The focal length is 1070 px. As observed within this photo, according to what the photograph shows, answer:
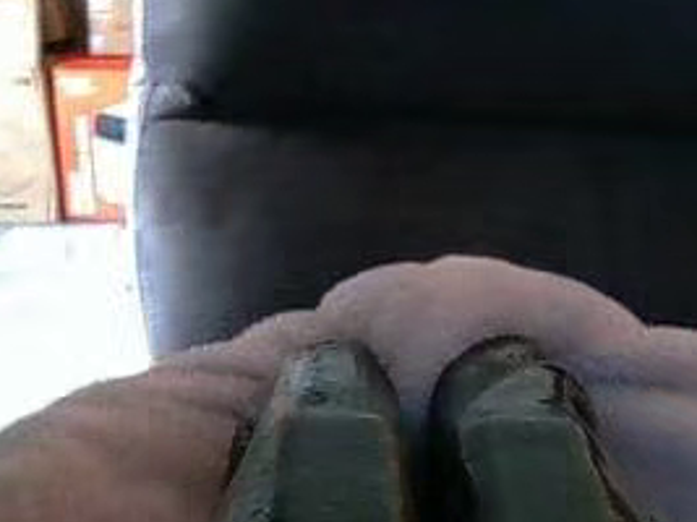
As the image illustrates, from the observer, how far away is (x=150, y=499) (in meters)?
0.09

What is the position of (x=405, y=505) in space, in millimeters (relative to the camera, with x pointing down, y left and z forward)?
(16, -4, 67)

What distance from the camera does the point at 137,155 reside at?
66.3 centimetres

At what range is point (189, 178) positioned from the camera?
2.091 feet

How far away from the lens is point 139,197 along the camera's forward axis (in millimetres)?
654

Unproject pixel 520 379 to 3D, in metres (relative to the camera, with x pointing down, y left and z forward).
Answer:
(0.010, -0.014, 0.085)

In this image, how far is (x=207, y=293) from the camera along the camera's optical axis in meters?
0.63

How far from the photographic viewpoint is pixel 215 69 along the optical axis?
62.5cm

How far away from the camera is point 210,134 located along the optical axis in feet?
2.09

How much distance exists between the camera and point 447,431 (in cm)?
7.9

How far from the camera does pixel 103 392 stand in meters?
0.10
